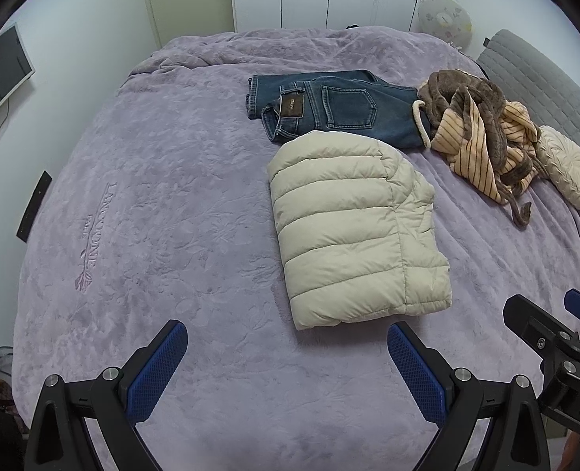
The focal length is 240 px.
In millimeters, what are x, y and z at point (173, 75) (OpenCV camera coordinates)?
(-412, -587, 658)

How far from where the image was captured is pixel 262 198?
41.7cm

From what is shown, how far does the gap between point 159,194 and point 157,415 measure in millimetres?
384

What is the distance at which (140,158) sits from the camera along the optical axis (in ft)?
1.531

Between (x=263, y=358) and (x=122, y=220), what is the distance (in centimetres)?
36.0

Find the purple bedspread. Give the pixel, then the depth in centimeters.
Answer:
[158,235], 37.3 centimeters

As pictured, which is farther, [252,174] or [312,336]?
[252,174]

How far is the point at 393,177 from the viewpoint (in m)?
0.322

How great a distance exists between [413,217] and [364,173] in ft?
0.305

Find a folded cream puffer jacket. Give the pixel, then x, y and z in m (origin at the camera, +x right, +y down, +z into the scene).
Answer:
[353,228], at (0.078, -0.009, 0.288)

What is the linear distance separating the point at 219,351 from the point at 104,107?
0.942 m

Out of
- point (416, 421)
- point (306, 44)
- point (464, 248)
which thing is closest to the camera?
point (416, 421)

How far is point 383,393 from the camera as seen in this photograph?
268mm

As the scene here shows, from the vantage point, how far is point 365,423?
9.68 inches

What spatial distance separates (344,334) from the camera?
1.032 ft

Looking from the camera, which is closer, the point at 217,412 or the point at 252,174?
the point at 217,412

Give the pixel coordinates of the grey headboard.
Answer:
(540, 82)

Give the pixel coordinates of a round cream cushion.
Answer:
[568, 168]

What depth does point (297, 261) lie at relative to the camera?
295 mm

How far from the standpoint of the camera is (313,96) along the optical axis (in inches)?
19.24

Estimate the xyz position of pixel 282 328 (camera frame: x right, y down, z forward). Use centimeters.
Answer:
(-1.0, 12.9, 32.0)
